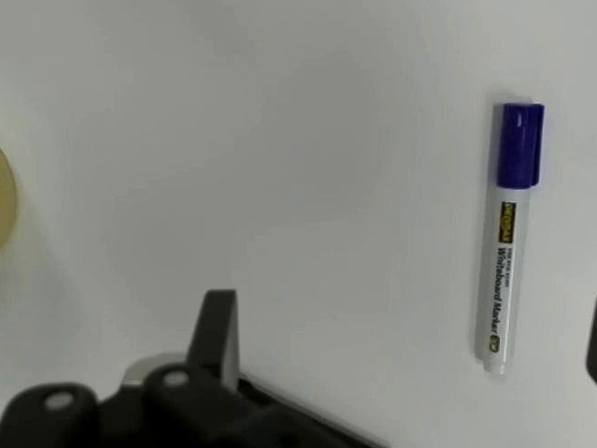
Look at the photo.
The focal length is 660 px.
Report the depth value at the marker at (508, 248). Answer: Approx. 30.8 cm.
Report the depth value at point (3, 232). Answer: Approx. 30.1 cm.
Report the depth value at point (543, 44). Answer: Approx. 29.7 cm.
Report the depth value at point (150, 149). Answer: Approx. 30.7 cm.
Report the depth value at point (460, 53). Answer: Approx. 29.8 cm.
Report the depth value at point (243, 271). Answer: Approx. 32.3 cm.
